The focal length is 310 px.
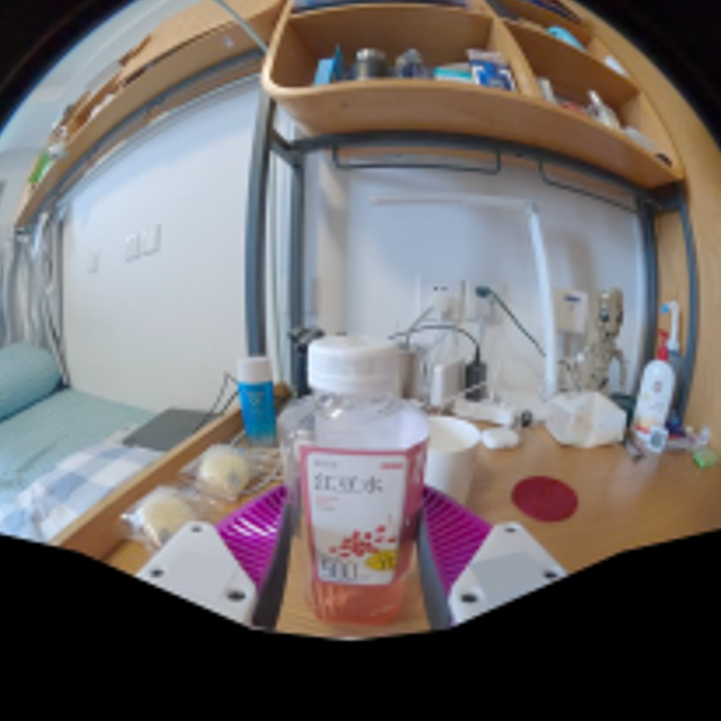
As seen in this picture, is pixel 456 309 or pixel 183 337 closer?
pixel 456 309

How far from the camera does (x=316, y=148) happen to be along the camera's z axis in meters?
0.444

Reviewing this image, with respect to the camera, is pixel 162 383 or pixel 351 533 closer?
pixel 351 533

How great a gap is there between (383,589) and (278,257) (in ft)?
2.012

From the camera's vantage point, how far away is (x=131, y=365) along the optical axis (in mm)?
772

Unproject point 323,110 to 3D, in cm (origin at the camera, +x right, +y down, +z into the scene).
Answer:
(-5.3, -38.6, 34.9)

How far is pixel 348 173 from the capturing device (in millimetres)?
559

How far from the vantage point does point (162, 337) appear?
0.726 m

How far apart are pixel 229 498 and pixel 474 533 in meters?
0.248

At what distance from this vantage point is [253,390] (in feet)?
1.219

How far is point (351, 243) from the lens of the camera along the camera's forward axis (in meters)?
0.588

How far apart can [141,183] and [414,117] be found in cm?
85.8

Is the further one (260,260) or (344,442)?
(260,260)

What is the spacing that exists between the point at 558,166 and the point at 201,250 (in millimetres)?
822

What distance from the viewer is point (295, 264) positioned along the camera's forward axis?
57.3cm

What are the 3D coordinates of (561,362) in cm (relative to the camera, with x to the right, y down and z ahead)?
(42.0, 0.3, 53.8)

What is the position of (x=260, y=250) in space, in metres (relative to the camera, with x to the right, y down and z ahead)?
(-0.146, -0.163, 0.415)

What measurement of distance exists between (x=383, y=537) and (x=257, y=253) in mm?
411

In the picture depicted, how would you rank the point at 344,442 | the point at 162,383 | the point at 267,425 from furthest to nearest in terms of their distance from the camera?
the point at 162,383, the point at 267,425, the point at 344,442

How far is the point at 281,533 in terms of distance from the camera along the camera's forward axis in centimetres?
10.0

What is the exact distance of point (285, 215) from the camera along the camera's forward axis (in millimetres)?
574

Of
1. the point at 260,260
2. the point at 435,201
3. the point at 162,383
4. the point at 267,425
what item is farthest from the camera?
the point at 162,383

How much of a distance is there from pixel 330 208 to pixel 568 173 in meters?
0.535
